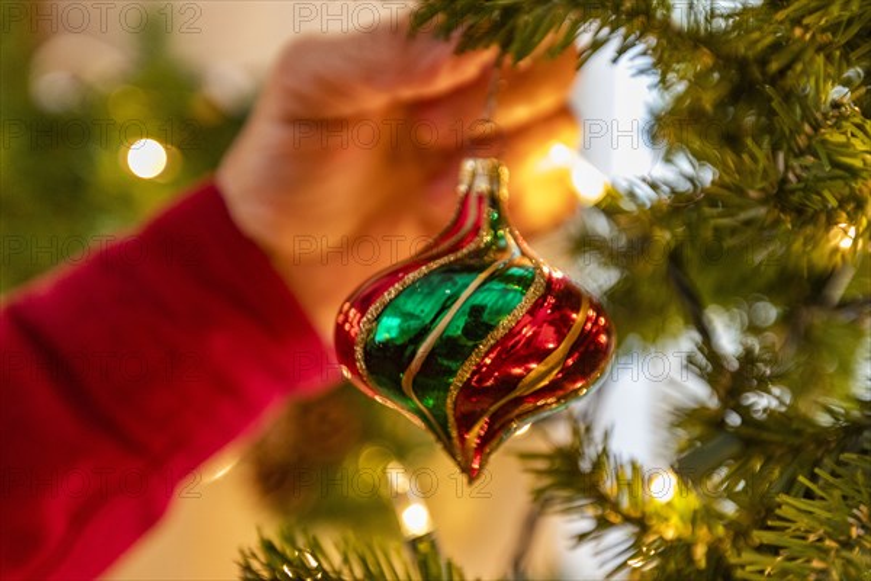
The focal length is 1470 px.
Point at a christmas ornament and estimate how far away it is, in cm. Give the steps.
Pixel: (472, 330)
Edges: (399, 408), (539, 260)
Apparent span = √((539 - 399)² + (408 - 260)²) = 204 px
True span ≈ 5.0 cm
Distance = focal length · true span / apparent span = 1470 · 5.0 / 204 = 36.0 cm
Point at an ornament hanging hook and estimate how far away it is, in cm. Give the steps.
Pixel: (487, 121)
Edges: (484, 156), (500, 55)
Apparent span = √((500 - 484)² + (156 - 55)²) = 102 px
True span ≈ 2.9 cm
Distance = focal length · true span / apparent span = 1470 · 2.9 / 102 = 41.8 cm
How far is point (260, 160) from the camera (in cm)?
53.0
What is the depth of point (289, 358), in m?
0.574
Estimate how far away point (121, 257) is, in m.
0.561
